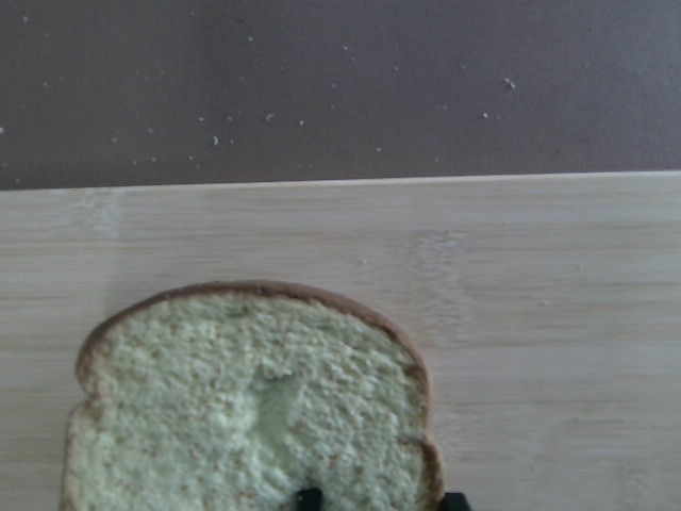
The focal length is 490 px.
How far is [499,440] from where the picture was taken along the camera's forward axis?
0.161 metres

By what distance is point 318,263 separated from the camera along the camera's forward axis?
6.39 inches

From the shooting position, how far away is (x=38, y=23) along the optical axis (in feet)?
0.572

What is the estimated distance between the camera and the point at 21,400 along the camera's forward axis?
163mm

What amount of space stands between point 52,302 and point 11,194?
3.9cm

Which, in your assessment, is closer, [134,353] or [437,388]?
[134,353]

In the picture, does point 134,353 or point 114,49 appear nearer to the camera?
point 134,353

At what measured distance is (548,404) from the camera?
0.161 m

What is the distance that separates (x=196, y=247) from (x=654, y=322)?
0.498ft

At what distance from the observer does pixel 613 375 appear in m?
0.160

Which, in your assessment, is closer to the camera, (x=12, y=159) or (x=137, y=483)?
(x=137, y=483)

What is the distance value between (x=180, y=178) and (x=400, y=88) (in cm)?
8.4

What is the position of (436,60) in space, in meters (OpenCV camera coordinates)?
(0.033, -0.068, 0.172)

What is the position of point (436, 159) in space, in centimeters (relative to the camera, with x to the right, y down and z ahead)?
(3.4, -3.3, 17.4)

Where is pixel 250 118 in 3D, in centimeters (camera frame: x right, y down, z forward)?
(-3.2, -4.8, 17.5)

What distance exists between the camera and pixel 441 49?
0.172 meters

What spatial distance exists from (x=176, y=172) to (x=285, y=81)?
2.00 inches

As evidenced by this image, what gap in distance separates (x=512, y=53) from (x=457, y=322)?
9.5 cm

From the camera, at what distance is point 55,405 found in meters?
0.162

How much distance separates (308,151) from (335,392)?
0.274 feet

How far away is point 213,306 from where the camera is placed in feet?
0.465
